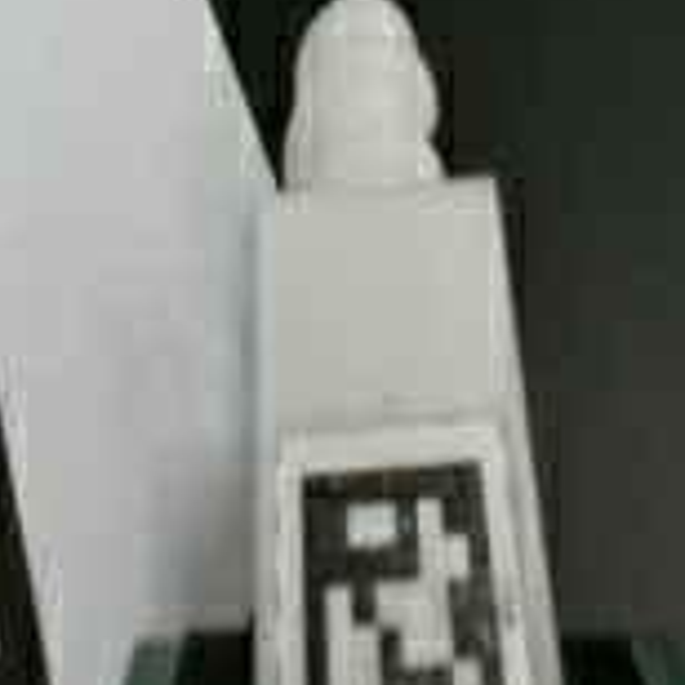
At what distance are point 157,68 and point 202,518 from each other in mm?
55

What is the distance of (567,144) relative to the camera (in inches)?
5.06

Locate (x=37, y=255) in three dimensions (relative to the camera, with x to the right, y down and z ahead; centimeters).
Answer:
(-5.2, -0.8, 12.1)

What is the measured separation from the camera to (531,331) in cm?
11.6

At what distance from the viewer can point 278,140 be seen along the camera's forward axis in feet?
0.42

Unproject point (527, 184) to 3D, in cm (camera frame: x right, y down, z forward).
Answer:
(3.3, -1.6, 12.6)

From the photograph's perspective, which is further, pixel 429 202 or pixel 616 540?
pixel 616 540

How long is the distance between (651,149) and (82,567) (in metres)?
0.10

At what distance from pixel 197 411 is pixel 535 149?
66mm

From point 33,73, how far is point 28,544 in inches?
2.19

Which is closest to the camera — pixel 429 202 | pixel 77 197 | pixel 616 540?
pixel 429 202

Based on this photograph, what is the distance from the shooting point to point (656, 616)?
0.331 feet

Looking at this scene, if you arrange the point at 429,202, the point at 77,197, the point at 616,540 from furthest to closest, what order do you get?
1. the point at 77,197
2. the point at 616,540
3. the point at 429,202

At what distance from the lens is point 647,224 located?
0.12 metres

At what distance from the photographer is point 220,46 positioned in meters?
0.14

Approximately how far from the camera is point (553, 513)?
106 millimetres

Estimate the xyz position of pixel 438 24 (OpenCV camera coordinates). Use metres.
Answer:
(0.019, -0.036, 0.139)

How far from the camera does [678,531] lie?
10.5 cm

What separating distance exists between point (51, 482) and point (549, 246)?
0.08m

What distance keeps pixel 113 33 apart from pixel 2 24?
0.86 inches

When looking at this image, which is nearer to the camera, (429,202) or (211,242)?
(429,202)

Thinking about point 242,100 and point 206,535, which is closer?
point 206,535

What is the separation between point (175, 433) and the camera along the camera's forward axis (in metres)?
0.11
